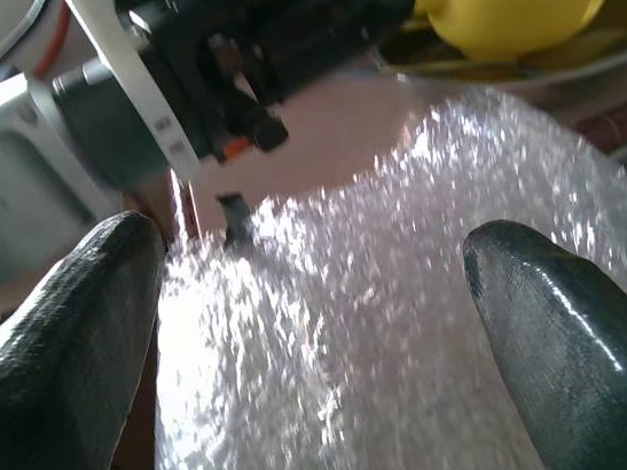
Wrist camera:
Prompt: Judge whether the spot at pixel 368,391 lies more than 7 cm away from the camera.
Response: yes

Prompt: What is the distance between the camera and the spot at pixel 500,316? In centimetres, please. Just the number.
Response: 8.6

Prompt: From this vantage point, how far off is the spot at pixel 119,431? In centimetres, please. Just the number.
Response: 7.3

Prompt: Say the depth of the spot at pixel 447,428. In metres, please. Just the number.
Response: 0.121

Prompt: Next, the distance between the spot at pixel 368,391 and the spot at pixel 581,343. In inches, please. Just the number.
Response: 3.2

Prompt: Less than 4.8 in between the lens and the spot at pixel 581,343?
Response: yes

